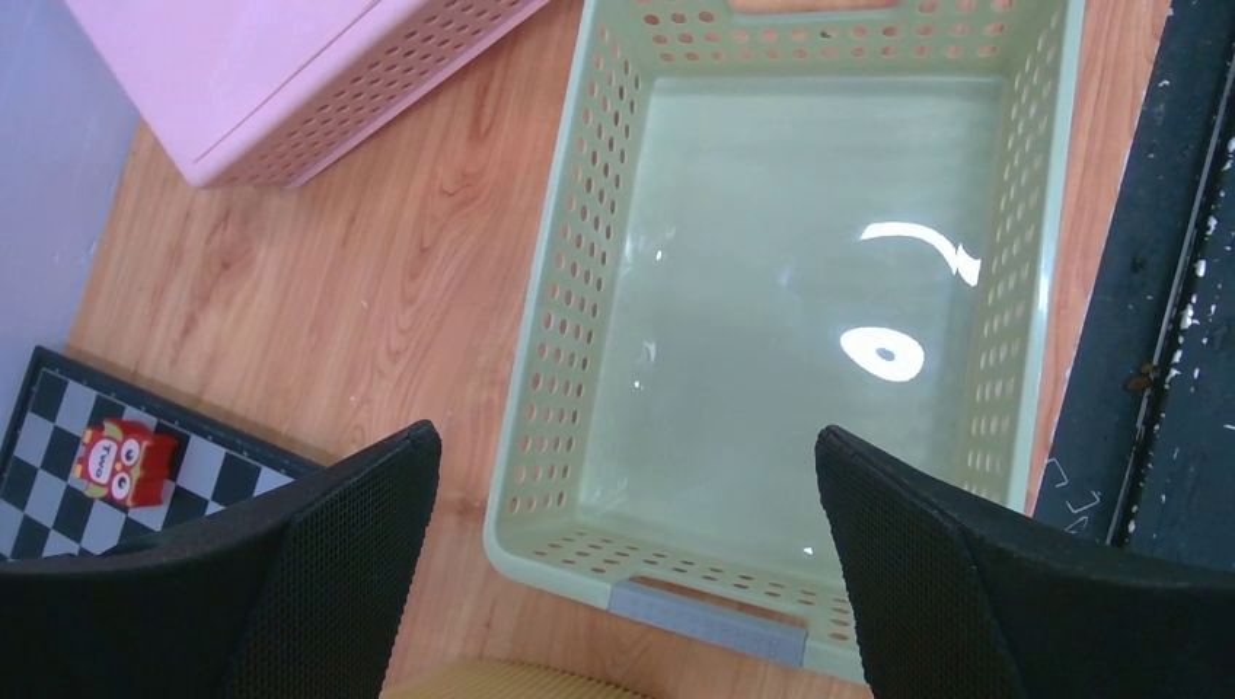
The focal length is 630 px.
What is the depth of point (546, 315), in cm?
30.8
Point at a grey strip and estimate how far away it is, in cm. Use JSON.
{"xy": [747, 634], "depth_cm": 24.4}
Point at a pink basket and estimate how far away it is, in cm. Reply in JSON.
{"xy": [264, 80], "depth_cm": 36.3}
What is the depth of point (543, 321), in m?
0.301
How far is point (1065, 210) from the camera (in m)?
0.299
